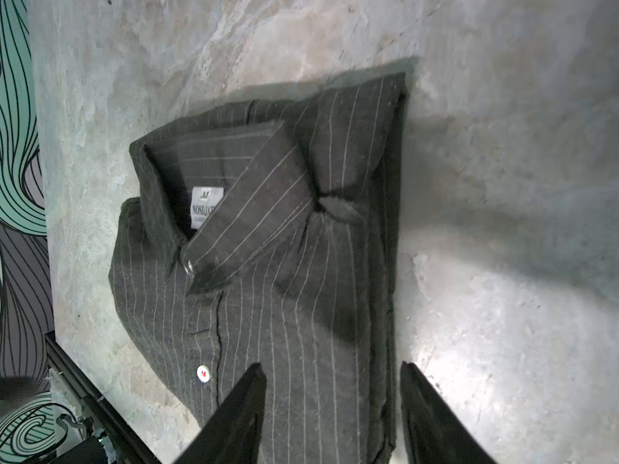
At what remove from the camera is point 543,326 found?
0.372 feet

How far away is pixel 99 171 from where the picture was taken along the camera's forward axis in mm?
367

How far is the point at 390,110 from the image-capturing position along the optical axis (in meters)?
0.125

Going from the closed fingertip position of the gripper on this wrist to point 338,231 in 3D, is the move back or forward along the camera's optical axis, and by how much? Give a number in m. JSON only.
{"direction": "forward", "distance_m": 0.028}

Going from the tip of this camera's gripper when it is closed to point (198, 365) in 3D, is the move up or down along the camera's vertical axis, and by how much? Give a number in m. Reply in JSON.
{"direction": "down", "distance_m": 0.044}

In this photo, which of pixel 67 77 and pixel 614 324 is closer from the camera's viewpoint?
pixel 614 324

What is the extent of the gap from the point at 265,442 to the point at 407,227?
0.148 metres

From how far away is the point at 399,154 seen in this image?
141 mm

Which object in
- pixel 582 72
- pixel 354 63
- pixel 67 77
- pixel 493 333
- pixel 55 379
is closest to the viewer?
pixel 582 72

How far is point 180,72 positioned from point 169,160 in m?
0.092

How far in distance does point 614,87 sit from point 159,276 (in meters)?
0.284

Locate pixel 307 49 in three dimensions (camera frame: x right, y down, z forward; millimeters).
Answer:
(0, -111, 168)

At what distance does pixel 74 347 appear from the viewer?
50.2 cm

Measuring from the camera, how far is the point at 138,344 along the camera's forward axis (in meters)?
0.260

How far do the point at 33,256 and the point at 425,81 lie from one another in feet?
2.445

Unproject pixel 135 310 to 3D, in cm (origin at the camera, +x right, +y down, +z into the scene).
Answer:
(-14.9, 6.3, 23.8)

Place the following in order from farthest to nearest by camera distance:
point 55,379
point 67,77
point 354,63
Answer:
point 55,379 → point 67,77 → point 354,63

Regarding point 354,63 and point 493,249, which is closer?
point 493,249

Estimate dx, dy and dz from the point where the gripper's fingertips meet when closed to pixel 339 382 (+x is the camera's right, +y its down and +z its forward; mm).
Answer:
(7, 14, 21)

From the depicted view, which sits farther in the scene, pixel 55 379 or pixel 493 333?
pixel 55 379

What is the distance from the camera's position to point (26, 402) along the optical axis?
601 mm

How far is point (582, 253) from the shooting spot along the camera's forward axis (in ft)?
0.338

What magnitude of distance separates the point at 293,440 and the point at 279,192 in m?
0.126

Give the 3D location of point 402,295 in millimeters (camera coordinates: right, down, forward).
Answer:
(55, 35, 150)

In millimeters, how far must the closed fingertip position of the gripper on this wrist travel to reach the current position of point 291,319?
40

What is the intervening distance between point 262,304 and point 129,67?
0.300 m

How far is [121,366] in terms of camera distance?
39.6 centimetres
